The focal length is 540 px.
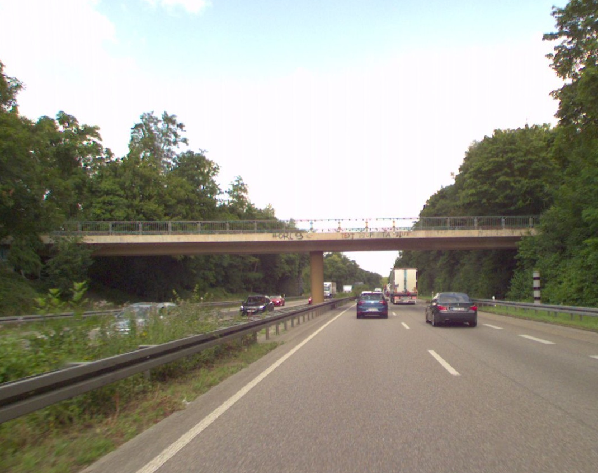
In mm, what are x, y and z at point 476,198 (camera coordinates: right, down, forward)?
(15857, -3242, 47061)

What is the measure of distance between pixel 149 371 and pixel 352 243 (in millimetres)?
35415

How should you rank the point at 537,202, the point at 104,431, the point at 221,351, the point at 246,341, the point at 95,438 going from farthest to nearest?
the point at 537,202
the point at 246,341
the point at 221,351
the point at 104,431
the point at 95,438

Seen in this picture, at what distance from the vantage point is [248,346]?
1477cm

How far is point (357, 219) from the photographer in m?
41.6

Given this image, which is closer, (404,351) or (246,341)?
(404,351)

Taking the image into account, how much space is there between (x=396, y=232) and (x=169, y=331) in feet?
104

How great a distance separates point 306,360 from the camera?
38.5 feet

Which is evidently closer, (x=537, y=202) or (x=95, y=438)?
(x=95, y=438)

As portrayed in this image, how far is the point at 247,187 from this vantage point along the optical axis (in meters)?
75.0

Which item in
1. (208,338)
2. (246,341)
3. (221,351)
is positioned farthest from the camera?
(246,341)

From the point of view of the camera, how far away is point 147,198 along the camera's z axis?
51675 mm

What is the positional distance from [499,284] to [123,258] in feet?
112

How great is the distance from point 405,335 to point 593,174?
17.9 meters

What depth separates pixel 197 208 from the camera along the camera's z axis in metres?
58.2

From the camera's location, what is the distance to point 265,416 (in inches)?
257

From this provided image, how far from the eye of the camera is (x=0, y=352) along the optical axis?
21.1 feet

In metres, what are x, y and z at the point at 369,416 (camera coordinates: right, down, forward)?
(0.88, 2.19, 6.43)

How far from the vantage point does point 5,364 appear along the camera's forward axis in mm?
6342

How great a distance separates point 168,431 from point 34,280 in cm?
4085

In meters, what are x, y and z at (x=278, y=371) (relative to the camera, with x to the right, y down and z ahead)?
(-0.35, 2.54, 10.21)

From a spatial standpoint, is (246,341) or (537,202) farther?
(537,202)

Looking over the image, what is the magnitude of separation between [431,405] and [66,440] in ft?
14.0
